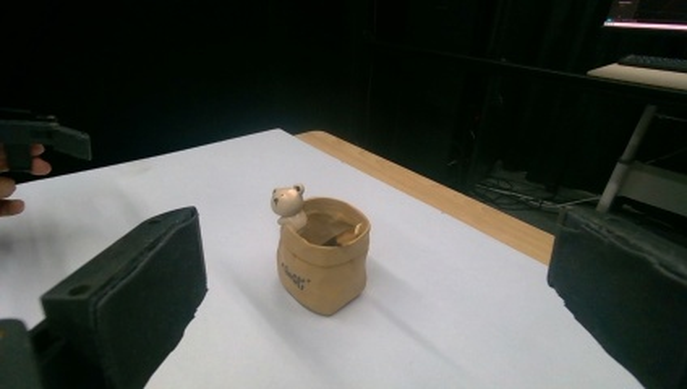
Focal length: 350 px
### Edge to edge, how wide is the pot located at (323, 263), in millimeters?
~79 millimeters.

